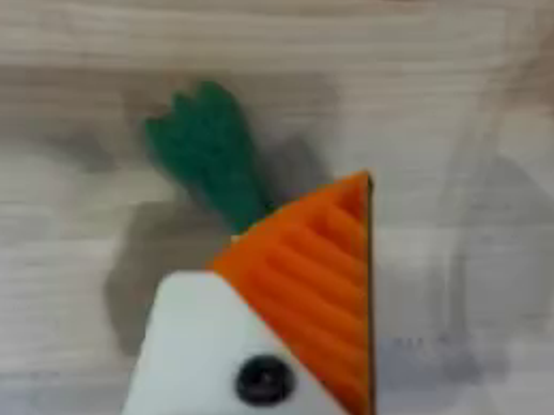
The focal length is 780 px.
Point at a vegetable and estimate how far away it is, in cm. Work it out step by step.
Pixel: (210, 157)
Edge pixels: (183, 187), (251, 128)
Size in pixels = √((251 − 183)² + (187 − 128)²) = 90 px
True size ≈ 3.5 cm
Distance from the camera = focal length × true size / size in pixels = 780 × 3.5 / 90 = 30.3 cm
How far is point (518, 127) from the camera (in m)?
0.345
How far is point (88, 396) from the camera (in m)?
0.286
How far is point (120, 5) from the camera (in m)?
0.295
